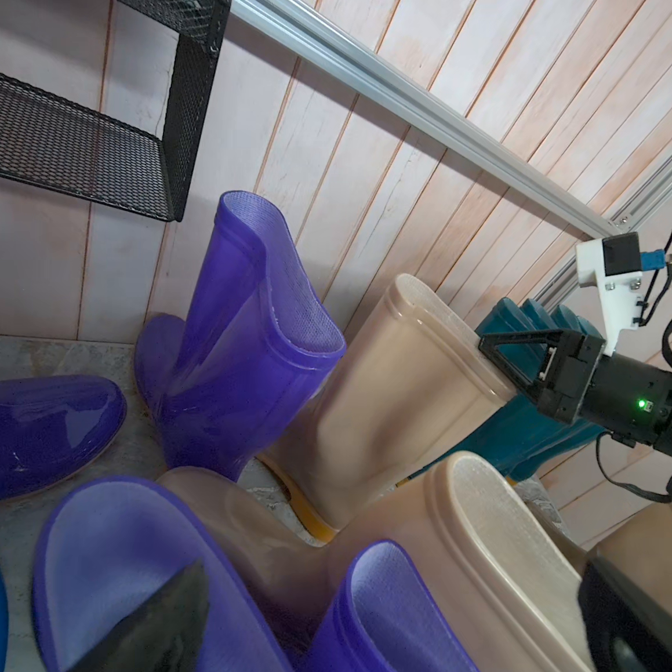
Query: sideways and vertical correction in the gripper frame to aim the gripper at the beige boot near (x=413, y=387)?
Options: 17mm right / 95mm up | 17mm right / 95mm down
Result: 17mm right / 95mm down
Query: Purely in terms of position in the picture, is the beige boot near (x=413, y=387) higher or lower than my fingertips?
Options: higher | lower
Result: higher
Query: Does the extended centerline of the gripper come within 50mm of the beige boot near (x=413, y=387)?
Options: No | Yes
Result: No
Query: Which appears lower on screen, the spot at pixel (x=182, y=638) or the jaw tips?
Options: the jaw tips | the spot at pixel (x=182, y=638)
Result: the spot at pixel (x=182, y=638)
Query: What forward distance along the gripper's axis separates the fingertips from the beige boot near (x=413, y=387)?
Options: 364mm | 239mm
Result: 239mm
